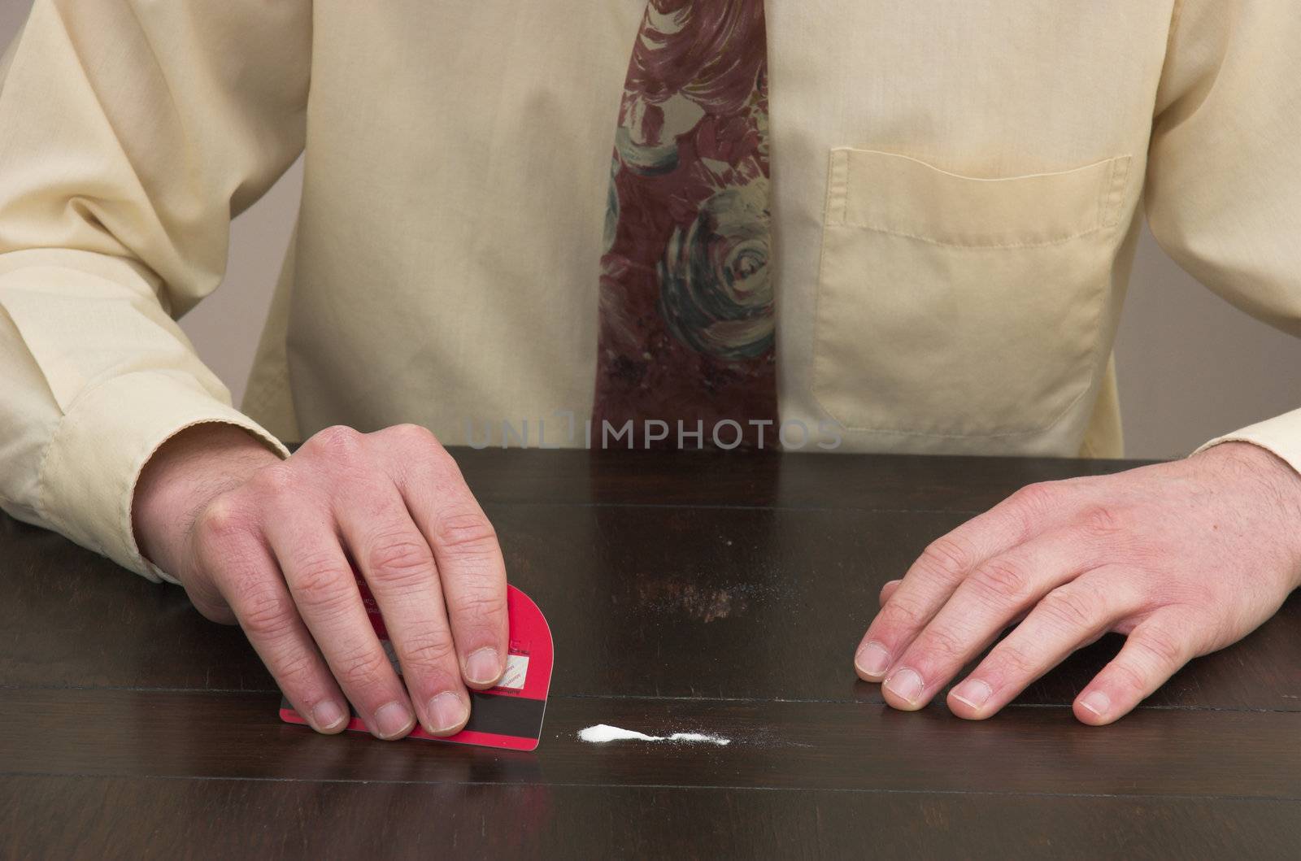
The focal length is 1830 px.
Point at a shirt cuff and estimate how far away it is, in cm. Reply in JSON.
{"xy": [120, 457], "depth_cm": 61.0}
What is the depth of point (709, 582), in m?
0.611
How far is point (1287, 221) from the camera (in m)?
0.740
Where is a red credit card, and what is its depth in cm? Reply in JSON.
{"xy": [496, 702], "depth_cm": 52.9}
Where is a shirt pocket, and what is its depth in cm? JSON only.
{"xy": [962, 294], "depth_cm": 76.7}
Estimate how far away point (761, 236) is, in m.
0.766
